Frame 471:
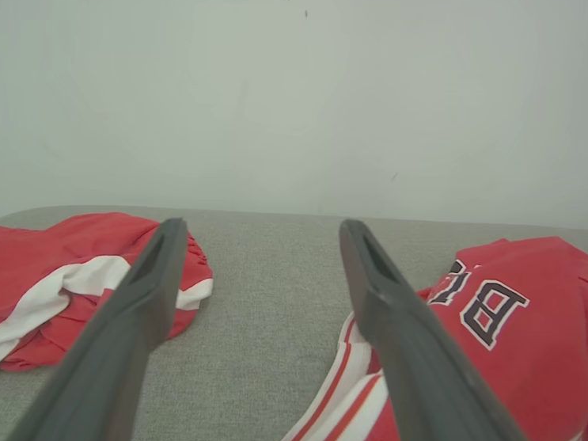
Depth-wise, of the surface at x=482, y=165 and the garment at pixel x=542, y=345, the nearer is the garment at pixel x=542, y=345.
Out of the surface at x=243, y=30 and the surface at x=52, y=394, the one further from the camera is the surface at x=243, y=30.
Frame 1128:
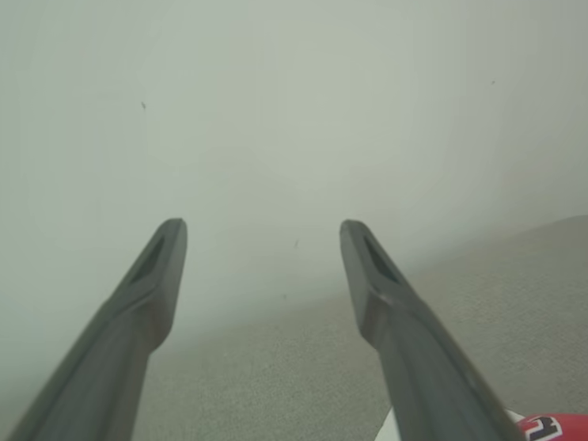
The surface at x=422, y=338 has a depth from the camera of 8 cm.
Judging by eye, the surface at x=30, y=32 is 39 cm from the camera.
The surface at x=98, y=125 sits 44 cm from the camera.
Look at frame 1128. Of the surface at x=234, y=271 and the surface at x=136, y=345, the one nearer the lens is the surface at x=136, y=345.
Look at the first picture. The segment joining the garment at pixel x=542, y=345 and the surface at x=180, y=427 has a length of 21 cm.
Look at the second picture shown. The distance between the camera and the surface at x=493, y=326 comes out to 39 cm.
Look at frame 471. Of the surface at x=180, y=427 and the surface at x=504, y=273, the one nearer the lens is the surface at x=180, y=427.
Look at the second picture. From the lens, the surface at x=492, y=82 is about 67 cm away.
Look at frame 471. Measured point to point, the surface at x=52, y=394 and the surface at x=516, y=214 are 82 cm apart.
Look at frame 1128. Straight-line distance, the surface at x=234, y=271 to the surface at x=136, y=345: 51 cm.
